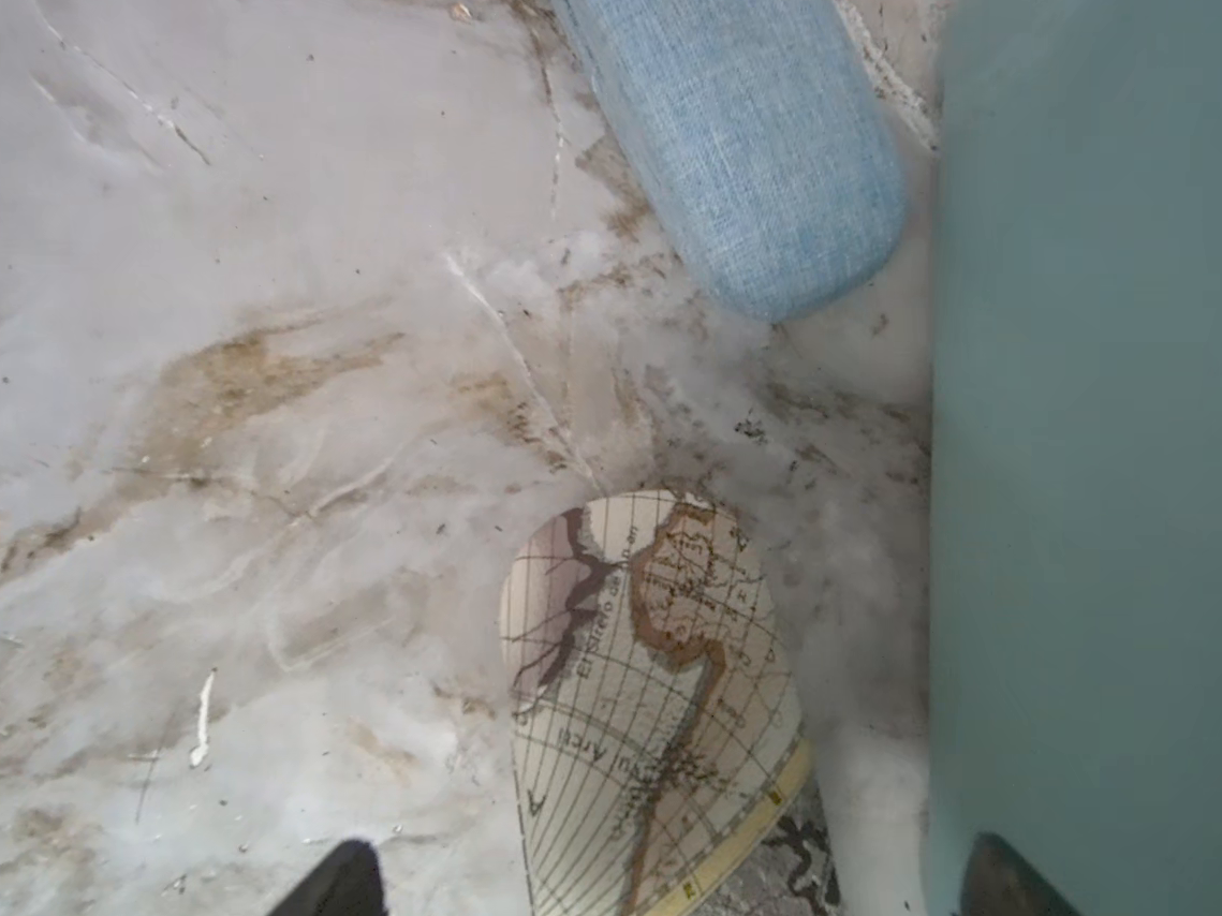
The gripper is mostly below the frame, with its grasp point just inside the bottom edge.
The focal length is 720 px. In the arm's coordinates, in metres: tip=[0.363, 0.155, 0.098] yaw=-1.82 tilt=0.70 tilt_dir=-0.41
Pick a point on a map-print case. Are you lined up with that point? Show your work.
Map-print case: pixel (663, 740)
Where the gripper would land if it went straight down: (647, 807)
Offset right in the picture ≈ 0.003 m
Offset up in the picture ≈ 0.011 m
Picture right, in the arm's axes = (cos(yaw), sin(yaw)) = (cos(-1.82), sin(-1.82)) = (-0.247, -0.969)
Picture up, in the arm's axes = (-sin(yaw), cos(yaw)) = (0.969, -0.247)
Move = offset right × picture right + offset up × picture up = 0.003 × (-0.247, -0.969) + 0.011 × (0.969, -0.247) = (0.010, -0.006) m
New position = tip + move = (0.363, 0.155) + (0.010, -0.006) = (0.373, 0.149) m
Distance to move = √(0.010² + (-0.006)²) = 0.012 m
Lined up (within 0.02 m)? 0.012 < 0.02, so yes
